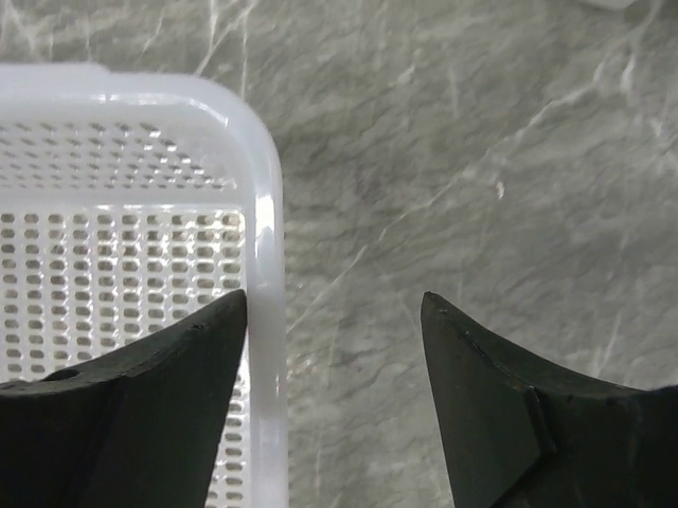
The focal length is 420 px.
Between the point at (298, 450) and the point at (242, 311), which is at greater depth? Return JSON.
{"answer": "point at (298, 450)"}
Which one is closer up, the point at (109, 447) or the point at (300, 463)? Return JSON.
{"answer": "point at (109, 447)"}
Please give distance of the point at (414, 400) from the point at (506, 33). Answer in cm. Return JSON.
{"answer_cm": 21.8}
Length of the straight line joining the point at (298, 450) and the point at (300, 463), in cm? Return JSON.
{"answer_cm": 0.8}
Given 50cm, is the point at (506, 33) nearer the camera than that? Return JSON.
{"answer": true}
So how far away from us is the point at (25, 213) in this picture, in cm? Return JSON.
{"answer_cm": 25.1}
